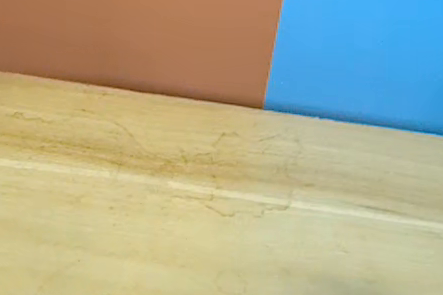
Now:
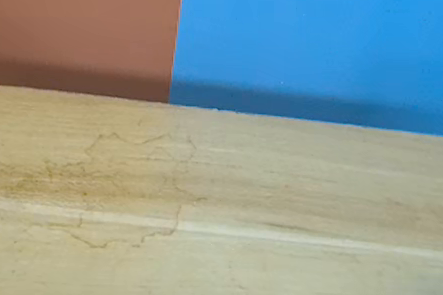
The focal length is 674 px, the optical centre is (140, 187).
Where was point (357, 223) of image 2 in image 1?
[440, 210]
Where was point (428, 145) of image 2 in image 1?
out of view
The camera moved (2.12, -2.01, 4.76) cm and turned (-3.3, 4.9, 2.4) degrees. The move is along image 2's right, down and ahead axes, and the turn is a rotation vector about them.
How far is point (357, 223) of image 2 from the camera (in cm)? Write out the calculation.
In image 1: (440, 210)
Lens distortion: small
Without the rotation = (440, 210) rotated by (3.3, -4.9, -2.4) degrees = (373, 160)
Shift in y = 160 - 223 = -63 px
Pixels from centre = 160 - 187 = -27 px
Depth = (focal length * move down - pixels from centre * move ahead) / shift = (674 * (-2.01) - (-27) * 4.76) / (-63) = (-1354.74 - (-128.52)) / (-63) = -1226.22 / (-63) = 19.5 cm
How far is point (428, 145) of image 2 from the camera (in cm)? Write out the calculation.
In image 1: out of view, so can't triangulate
Depth by eye ≈ 22.4 cm
